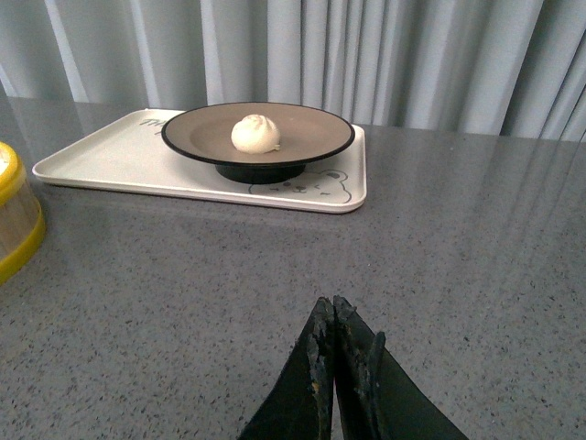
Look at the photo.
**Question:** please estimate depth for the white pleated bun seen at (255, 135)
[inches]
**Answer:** 16.5 inches.

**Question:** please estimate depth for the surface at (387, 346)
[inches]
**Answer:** 9.1 inches.

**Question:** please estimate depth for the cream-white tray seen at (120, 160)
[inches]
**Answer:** 18.3 inches.

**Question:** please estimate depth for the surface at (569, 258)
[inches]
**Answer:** 12.4 inches.

